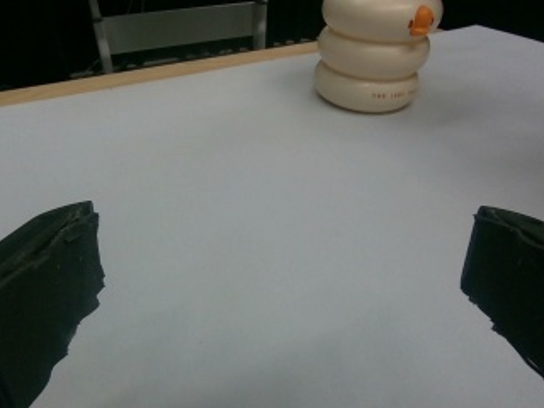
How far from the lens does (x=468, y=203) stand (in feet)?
0.856

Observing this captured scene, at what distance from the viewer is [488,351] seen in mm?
175

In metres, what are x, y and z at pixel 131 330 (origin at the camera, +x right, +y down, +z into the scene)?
(-0.067, 0.060, 0.170)

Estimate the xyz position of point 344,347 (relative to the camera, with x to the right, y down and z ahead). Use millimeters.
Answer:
(33, 66, 171)

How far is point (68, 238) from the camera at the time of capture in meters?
0.070

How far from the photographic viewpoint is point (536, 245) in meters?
0.074

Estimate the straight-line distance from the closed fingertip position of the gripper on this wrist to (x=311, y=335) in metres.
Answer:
0.083

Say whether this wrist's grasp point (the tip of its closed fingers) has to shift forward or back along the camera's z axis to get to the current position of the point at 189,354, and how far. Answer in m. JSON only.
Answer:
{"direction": "forward", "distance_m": 0.049}

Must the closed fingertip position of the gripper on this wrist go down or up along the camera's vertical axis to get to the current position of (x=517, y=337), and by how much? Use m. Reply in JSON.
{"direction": "down", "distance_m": 0.020}

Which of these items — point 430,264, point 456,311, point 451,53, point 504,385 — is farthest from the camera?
point 451,53

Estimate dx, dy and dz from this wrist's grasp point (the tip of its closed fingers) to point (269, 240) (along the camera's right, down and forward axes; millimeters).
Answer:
(-4, 14, 107)

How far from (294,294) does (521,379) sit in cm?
10.3

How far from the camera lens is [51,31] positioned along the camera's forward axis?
53.03 inches

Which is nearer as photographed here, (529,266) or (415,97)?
(529,266)

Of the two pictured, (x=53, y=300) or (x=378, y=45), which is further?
(x=378, y=45)

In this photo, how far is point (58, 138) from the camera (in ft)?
0.974

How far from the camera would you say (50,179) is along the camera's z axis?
254 mm

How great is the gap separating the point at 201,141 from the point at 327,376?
0.683 ft

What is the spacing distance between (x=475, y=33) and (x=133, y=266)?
62.8 centimetres

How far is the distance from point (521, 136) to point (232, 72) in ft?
0.973

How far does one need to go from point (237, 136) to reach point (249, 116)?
38 mm

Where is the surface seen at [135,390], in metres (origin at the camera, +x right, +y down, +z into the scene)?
(-0.057, 0.078, 0.149)

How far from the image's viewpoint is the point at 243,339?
0.171 metres

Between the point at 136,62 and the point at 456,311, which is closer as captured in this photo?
the point at 456,311

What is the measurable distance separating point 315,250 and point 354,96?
0.615 ft

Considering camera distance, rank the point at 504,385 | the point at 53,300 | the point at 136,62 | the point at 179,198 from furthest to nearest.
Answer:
the point at 136,62
the point at 179,198
the point at 504,385
the point at 53,300

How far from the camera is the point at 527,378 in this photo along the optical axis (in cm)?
16.7
